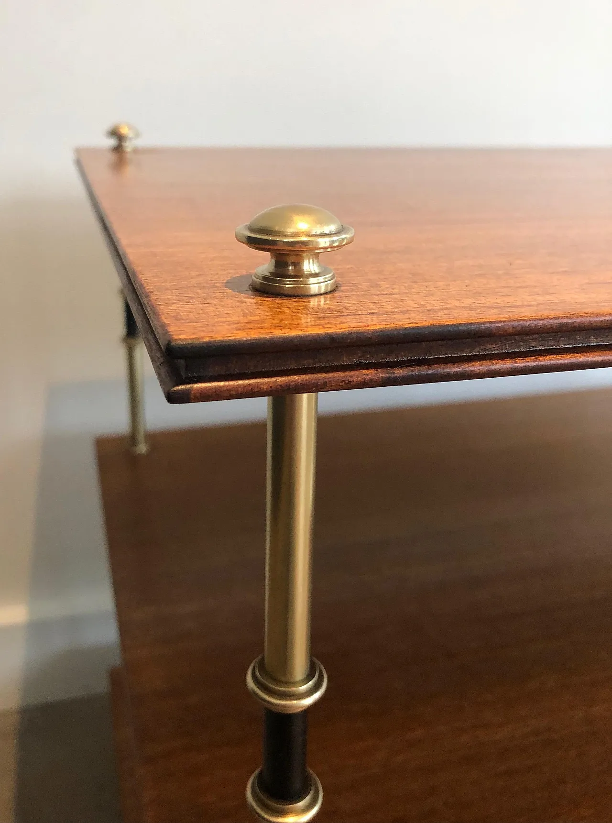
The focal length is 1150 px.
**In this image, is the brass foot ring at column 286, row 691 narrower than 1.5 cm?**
No

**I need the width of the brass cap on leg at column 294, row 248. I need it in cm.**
Best guess: 3.3 cm.

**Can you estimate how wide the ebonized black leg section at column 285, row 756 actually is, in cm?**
I'd say 1.5 cm.

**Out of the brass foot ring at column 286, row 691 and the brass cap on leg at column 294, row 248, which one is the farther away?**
The brass foot ring is more distant.

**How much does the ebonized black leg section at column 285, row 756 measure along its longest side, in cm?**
around 3.1 cm

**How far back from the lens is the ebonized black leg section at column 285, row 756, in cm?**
It's about 40.6 cm away.

